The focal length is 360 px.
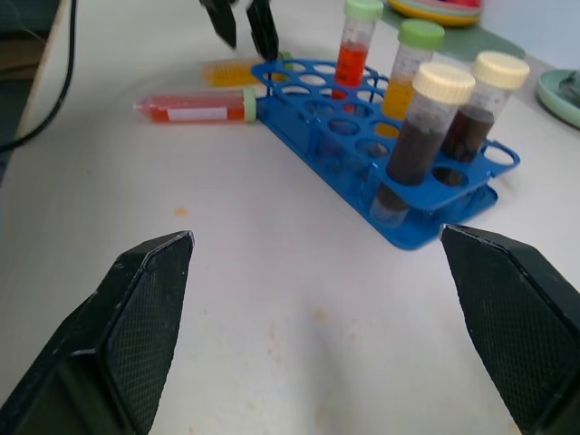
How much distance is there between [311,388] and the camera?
7.34 inches

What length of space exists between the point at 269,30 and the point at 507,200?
29.6 cm

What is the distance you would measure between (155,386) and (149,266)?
0.03 meters

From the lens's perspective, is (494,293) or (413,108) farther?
(413,108)

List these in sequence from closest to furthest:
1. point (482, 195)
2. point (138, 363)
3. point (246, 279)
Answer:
1. point (138, 363)
2. point (246, 279)
3. point (482, 195)

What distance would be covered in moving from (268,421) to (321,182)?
0.20 metres

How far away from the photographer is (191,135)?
348mm

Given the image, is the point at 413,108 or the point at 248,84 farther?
the point at 248,84

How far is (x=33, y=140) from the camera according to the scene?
0.31 metres

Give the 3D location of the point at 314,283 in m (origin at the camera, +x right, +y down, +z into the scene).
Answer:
(0.020, 0.044, 0.237)

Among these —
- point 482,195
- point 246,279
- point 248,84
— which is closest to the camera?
point 246,279

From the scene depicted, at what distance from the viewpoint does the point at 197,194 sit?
28.7cm

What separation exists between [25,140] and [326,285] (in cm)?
28.5

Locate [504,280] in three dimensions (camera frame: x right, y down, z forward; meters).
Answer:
(0.046, 0.013, 0.073)

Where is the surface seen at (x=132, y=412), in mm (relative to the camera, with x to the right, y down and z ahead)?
(-27, 35, 63)

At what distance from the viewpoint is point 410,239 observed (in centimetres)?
26.9

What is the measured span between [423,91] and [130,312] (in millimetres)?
201

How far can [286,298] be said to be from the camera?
0.23 metres

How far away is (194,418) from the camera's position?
0.559 ft

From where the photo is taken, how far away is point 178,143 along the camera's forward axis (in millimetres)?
336

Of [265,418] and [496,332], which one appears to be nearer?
[496,332]

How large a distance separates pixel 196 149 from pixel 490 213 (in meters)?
0.27

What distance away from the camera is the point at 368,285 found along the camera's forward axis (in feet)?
0.79
